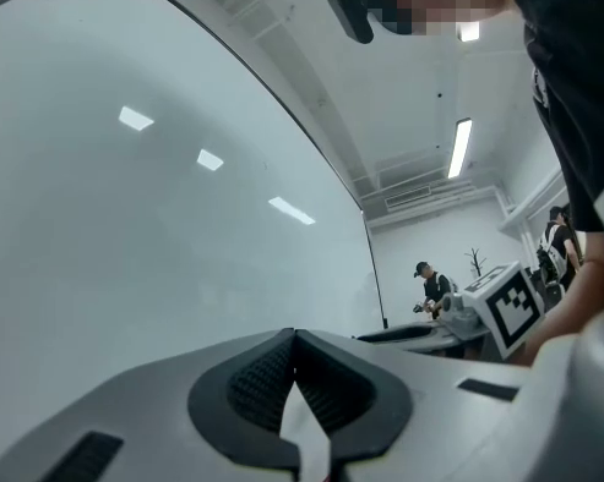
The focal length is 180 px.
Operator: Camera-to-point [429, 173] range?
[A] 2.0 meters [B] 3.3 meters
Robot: B
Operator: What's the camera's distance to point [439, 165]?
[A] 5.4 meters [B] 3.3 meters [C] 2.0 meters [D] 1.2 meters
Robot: B
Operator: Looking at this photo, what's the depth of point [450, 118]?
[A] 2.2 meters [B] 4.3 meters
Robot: A
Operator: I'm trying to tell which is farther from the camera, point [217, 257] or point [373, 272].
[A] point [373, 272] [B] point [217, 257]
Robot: A
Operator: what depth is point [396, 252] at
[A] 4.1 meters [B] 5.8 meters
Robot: A
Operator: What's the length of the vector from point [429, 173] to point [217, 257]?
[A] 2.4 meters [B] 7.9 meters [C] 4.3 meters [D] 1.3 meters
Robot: C
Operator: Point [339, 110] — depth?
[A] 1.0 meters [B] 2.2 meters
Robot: B
